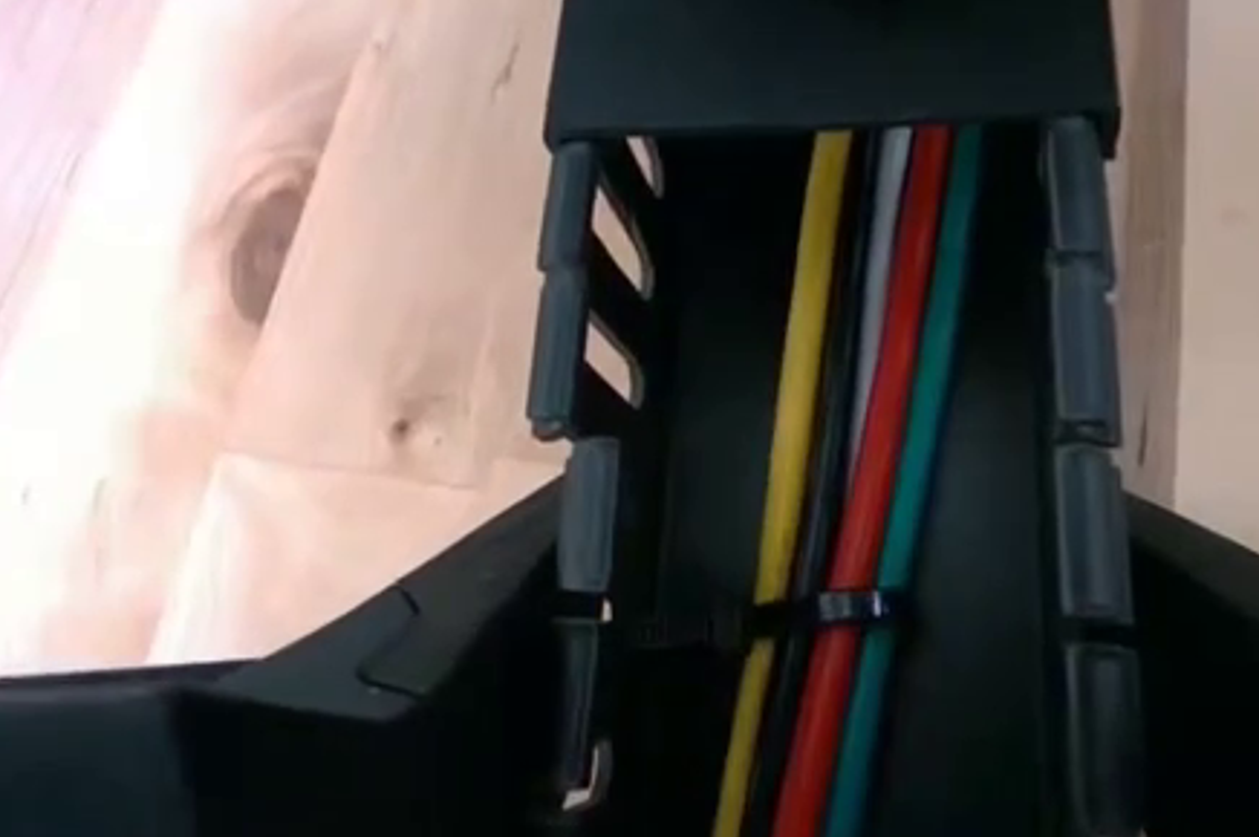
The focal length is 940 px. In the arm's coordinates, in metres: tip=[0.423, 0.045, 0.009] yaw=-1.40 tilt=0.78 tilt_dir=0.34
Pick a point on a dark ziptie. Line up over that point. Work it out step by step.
Dark ziptie: pixel (809, 610)
Going straight down, the gripper lands at: (844, 519)
Gap right in the image ≈ -0.004 m
Gap up in the image ≈ -0.011 m
Image right, in the arm's axes = (cos(yaw), sin(yaw)) = (cos(-1.40), sin(-1.40)) = (0.170, -0.985)
Image up, in the arm's axes = (-sin(yaw), cos(yaw)) = (0.985, 0.170)
Move = gap right × image right + gap up × image up = -0.004 × (0.170, -0.985) + (-0.011) × (0.985, 0.170) = (-0.012, 0.002) m
Goal = tip + move = (0.423, 0.045) + (-0.012, 0.002) = (0.411, 0.047) m
Distance to move = √((-0.012)² + 0.002²) = 0.012 m
Already lined up (within 0.02 m)? 0.012 < 0.02, so yes
